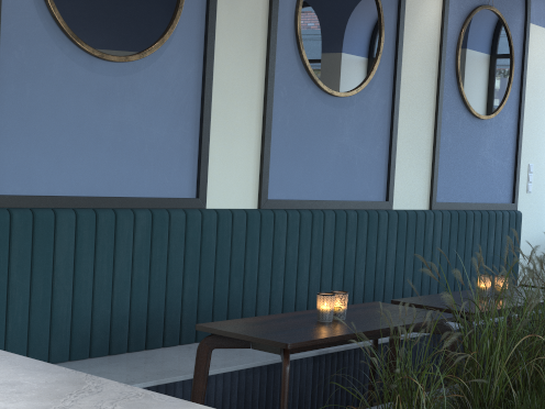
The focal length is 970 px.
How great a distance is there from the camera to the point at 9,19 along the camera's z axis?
4305 mm

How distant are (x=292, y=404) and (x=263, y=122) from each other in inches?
61.9

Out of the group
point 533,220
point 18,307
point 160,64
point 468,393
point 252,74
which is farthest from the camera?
point 533,220

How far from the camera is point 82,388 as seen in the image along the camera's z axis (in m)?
1.33

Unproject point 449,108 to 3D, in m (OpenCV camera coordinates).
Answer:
(1.28, -0.70, 6.97)

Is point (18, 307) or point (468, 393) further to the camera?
point (18, 307)

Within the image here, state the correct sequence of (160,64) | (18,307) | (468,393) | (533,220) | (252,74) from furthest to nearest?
(533,220), (252,74), (160,64), (18,307), (468,393)

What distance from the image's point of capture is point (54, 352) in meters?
4.50

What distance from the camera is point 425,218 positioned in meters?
6.70

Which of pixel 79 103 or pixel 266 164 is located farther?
pixel 266 164

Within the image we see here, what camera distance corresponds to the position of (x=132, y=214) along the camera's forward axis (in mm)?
4777

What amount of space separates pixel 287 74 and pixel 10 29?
70.4 inches

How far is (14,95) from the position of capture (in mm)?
4350

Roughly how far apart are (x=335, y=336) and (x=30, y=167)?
160 cm

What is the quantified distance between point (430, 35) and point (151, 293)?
296cm

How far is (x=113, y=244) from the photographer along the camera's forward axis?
470 centimetres

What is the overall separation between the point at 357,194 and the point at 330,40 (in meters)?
1.00

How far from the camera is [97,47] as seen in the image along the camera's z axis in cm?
463

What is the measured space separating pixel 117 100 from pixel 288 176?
131 cm

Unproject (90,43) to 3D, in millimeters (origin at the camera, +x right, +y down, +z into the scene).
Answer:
(-829, -740, 4606)

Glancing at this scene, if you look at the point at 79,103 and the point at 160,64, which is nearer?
the point at 79,103

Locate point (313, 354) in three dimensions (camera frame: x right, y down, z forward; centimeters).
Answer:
(21, 78, 504)

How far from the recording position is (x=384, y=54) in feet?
20.8
